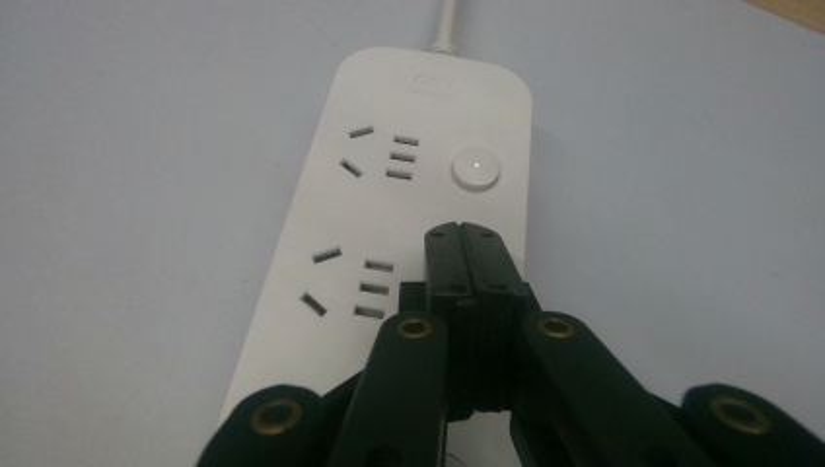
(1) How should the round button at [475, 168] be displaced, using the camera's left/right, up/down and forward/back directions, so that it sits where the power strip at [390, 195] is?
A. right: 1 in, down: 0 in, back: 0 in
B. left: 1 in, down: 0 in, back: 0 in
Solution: B
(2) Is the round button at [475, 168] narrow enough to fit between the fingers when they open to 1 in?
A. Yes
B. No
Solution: A
